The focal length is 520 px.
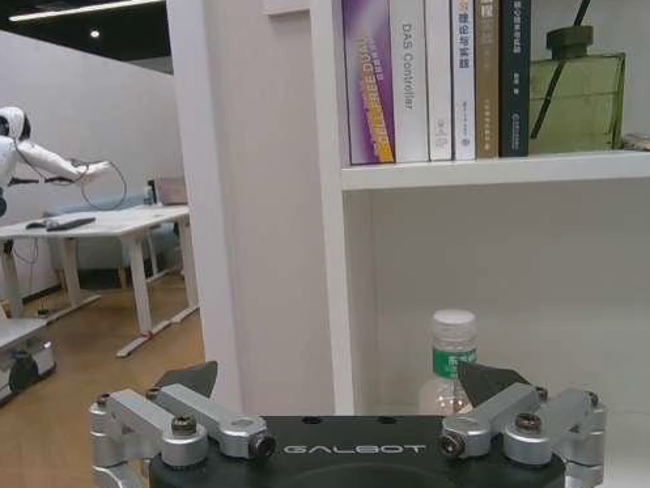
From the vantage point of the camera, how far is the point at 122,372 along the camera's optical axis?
8.718 ft

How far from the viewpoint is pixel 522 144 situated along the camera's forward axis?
459 mm

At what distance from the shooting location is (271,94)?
2.251ft

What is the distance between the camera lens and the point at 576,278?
65.4 cm

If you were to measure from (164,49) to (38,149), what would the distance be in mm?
3852

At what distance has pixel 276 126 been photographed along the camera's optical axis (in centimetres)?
69.3

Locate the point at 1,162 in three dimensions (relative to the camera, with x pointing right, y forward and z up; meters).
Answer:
(-1.595, 2.486, 0.400)

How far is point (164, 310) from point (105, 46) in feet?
12.772

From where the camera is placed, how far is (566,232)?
2.116 ft

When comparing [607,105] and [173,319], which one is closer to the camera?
[607,105]

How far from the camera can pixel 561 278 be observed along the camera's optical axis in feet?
2.155

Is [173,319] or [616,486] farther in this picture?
[173,319]

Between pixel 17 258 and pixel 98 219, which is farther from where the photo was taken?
pixel 17 258

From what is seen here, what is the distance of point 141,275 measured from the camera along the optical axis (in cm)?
298.0

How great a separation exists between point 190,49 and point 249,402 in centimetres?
51.8

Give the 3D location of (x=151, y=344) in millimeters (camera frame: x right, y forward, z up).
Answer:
(-1044, 3041, -606)

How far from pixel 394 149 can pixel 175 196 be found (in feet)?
12.839

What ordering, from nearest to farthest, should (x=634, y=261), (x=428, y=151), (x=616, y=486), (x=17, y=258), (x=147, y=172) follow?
(x=428, y=151) → (x=616, y=486) → (x=634, y=261) → (x=17, y=258) → (x=147, y=172)

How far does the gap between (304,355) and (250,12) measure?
477mm

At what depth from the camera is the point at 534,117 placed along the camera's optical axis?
51.0 cm

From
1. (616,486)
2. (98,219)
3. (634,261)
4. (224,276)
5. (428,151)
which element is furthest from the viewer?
(98,219)

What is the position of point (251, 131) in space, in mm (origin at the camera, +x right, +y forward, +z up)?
(-100, 701, 153)

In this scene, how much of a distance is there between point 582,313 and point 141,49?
6326mm
